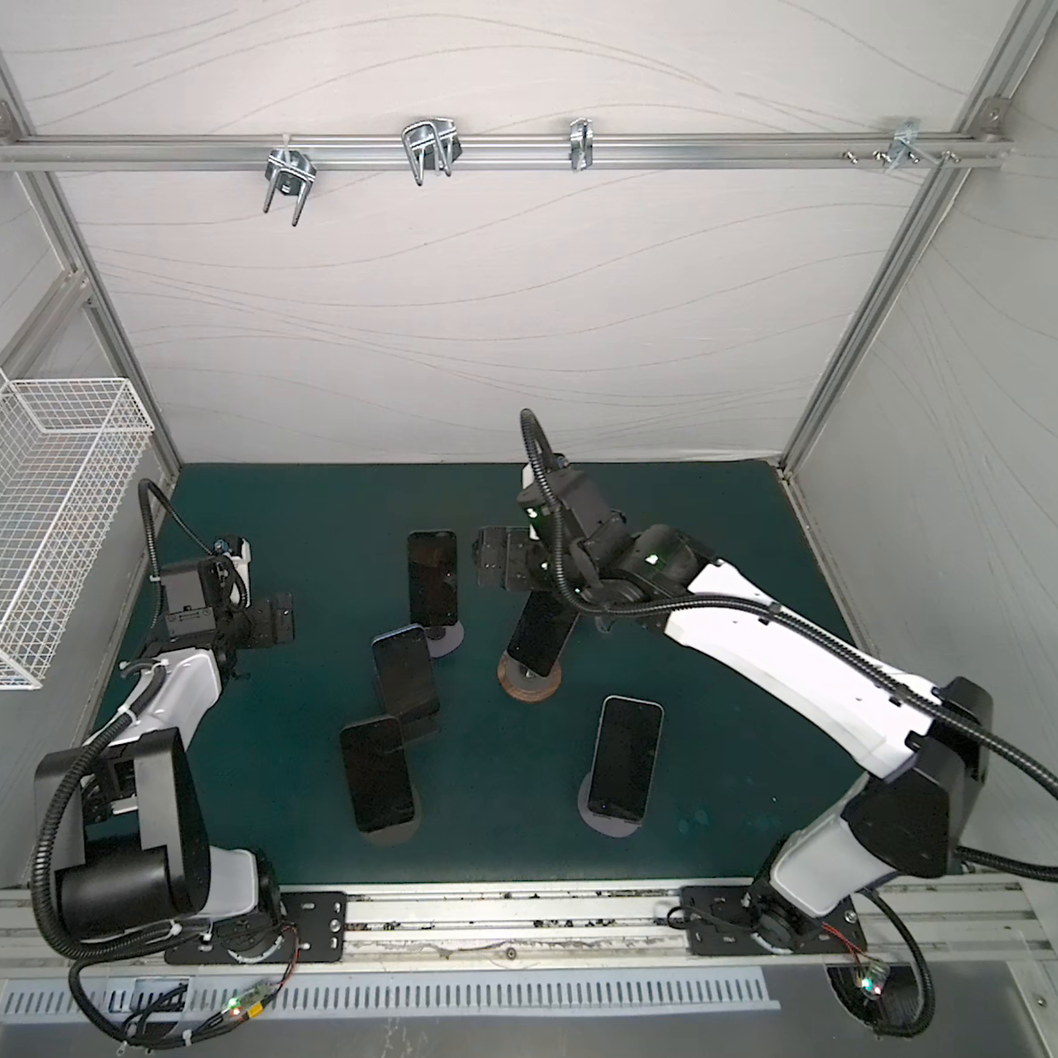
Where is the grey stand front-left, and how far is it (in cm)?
(390, 837), 80.7 cm
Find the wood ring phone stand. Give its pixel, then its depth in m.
(522, 684), 0.950 m
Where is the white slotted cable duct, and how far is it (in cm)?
(159, 1006), 72.1 cm
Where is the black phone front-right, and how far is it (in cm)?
(619, 772), 79.2 cm
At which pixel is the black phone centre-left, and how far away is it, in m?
(404, 666), 0.822 m
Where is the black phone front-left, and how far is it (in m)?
(373, 754), 0.750 m
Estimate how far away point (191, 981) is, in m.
0.721
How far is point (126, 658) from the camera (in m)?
0.981
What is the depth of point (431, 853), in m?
0.809
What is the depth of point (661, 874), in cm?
79.5
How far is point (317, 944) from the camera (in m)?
0.735
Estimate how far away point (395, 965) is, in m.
0.732
